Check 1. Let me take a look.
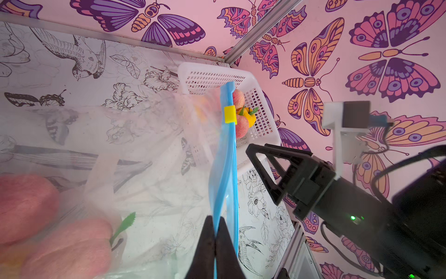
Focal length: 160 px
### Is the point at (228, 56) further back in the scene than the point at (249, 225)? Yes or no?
Yes.

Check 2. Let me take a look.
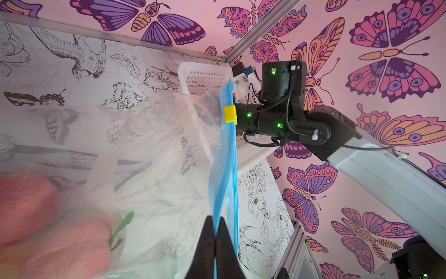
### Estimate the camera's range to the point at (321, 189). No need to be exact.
About 586 millimeters.

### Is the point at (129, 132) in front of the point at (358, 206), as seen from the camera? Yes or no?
Yes.

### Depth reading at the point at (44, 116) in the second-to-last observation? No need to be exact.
About 246 millimeters.

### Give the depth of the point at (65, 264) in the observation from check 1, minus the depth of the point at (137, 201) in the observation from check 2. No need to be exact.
-130 millimeters.

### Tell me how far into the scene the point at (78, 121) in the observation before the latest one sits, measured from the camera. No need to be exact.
About 273 millimeters.

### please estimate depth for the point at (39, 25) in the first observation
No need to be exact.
About 283 millimeters.

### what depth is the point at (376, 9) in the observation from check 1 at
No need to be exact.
About 412 millimeters.

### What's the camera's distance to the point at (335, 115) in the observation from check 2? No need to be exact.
About 241 millimeters.

